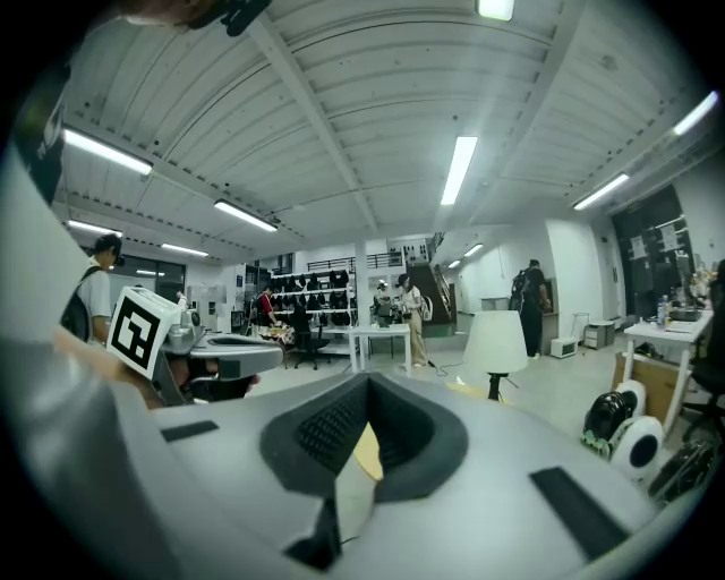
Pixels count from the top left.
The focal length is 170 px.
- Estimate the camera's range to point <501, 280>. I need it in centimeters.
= 393.9
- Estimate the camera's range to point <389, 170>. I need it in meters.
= 2.119
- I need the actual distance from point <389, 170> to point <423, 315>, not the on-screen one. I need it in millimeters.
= 2332
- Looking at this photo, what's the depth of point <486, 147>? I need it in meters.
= 1.523
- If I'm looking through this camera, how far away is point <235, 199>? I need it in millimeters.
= 2241
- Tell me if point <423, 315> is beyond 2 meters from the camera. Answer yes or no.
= yes
